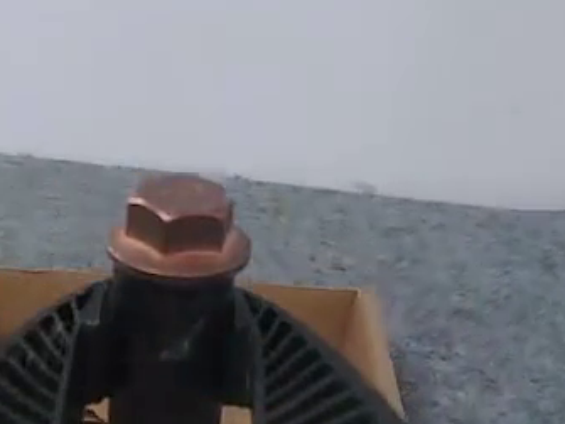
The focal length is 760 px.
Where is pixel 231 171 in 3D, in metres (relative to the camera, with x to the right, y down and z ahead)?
(-0.028, -0.022, 0.416)

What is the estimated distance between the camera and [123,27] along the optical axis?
1.252 ft

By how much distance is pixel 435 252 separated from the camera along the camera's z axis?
0.361 metres

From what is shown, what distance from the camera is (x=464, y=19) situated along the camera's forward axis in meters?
0.364

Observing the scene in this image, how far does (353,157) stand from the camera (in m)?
0.405

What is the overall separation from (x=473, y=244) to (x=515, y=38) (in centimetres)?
9.9

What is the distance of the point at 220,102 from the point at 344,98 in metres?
0.065

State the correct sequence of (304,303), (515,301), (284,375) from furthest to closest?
(515,301) → (304,303) → (284,375)

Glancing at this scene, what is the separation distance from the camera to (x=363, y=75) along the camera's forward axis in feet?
1.256

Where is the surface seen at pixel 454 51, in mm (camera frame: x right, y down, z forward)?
(83, -78, 373)

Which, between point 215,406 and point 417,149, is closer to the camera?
point 215,406

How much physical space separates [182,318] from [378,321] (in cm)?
14.7

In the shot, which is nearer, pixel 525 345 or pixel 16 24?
pixel 525 345

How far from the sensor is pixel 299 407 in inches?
3.80

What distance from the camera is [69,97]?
1.327 feet

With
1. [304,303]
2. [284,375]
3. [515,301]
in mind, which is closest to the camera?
[284,375]

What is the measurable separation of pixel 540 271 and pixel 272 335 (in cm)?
26.9

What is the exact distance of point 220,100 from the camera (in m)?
0.397

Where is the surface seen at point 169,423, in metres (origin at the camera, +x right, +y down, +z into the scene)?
(-0.017, 0.032, 0.118)

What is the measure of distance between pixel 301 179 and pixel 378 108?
0.058 meters

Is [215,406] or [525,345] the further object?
[525,345]

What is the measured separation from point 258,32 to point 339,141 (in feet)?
0.235

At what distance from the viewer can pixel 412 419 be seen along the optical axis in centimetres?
27.2
